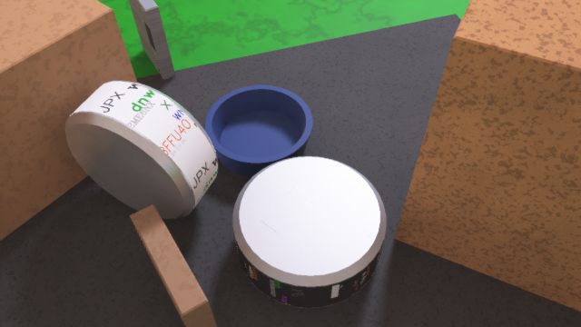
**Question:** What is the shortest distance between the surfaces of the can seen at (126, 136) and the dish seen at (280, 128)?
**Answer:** Around 1.6 cm.

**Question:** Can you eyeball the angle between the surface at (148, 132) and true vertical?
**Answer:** Around 62 degrees.

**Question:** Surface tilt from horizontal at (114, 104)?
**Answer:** Around 3 degrees.

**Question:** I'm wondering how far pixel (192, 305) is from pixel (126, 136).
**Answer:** Around 8.9 cm.

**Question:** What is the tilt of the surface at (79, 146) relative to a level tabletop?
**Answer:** Around 90 degrees.

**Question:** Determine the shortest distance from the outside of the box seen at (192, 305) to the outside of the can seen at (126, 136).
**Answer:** Around 1.0 cm.

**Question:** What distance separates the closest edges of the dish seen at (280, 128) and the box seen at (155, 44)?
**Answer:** Around 6.3 cm.

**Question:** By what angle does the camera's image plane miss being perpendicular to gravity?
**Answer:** Around 39 degrees.

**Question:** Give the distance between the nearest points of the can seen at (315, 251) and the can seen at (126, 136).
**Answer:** Around 1.9 cm.

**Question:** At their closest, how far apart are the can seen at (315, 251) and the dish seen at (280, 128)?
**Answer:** Around 1.0 cm.

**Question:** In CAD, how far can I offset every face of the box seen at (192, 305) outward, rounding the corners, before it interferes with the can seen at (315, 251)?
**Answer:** Around 2.8 cm.

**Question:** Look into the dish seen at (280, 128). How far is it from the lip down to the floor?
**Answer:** Around 1.8 cm.

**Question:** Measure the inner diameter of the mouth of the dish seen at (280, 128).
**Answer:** Around 6.4 cm.

